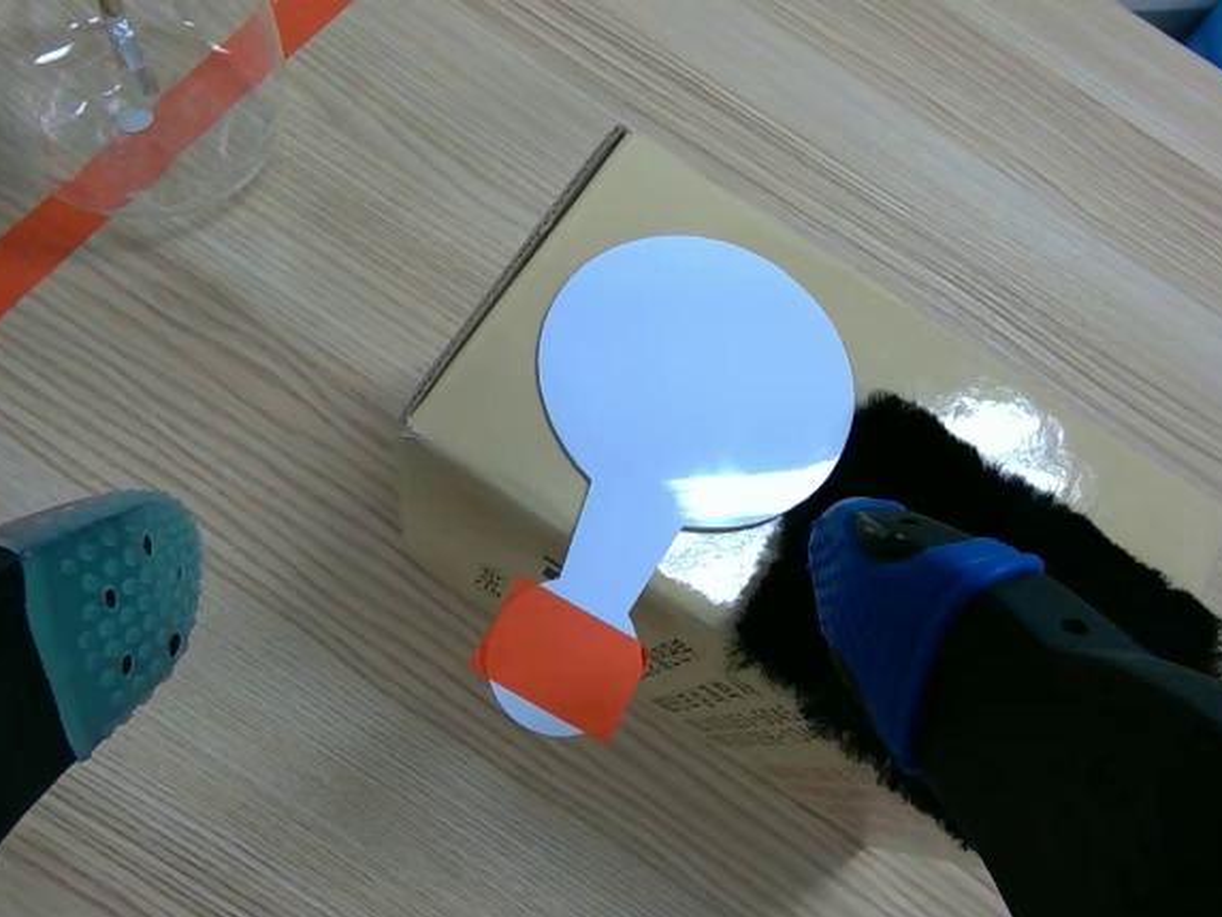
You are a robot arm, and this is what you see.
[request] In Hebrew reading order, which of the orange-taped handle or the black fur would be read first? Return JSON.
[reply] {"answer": "the black fur"}
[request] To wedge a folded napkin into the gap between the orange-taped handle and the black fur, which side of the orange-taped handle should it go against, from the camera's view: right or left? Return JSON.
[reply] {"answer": "right"}
